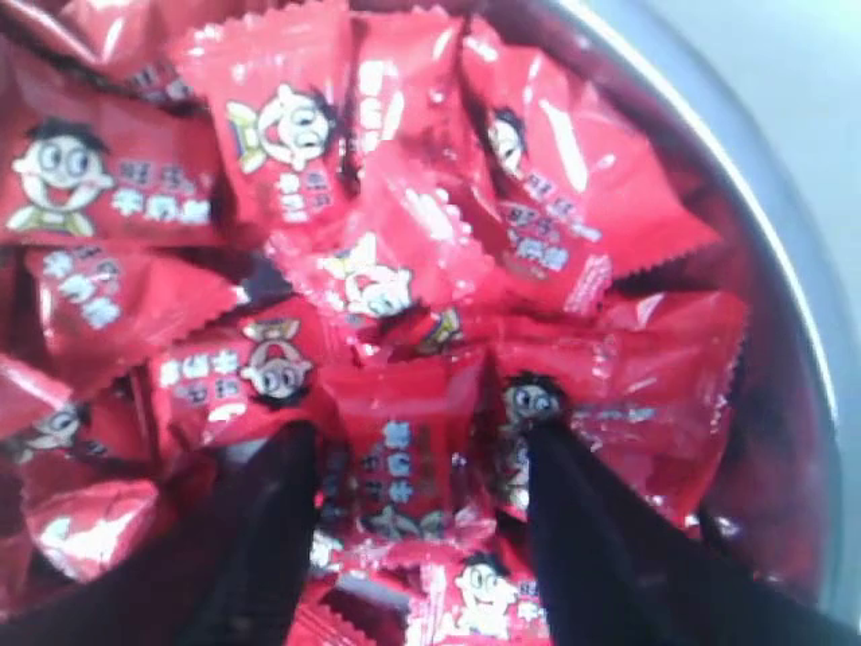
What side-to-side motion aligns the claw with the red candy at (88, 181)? 4.9cm left.
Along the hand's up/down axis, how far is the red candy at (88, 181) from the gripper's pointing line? 5.3cm up.
